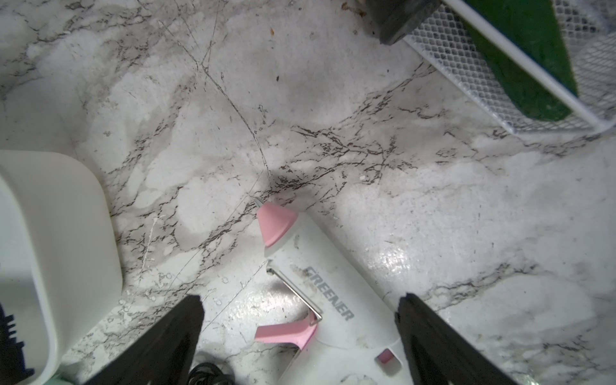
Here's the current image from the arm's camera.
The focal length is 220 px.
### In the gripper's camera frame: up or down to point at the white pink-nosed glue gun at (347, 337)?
Down.

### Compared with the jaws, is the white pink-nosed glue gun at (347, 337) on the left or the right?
Right.

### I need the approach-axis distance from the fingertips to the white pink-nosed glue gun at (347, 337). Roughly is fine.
25 mm.

